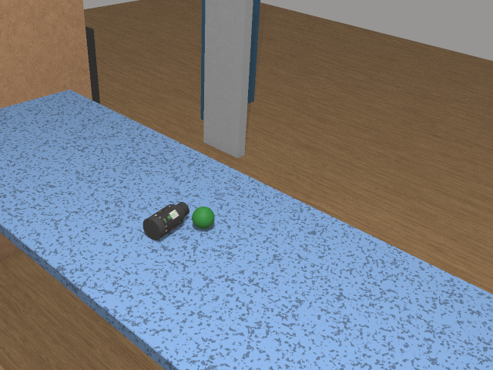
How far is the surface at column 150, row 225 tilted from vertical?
1°
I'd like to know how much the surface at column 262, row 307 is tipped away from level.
0°
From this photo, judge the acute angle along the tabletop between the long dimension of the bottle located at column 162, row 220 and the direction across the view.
56°
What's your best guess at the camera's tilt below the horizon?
31°
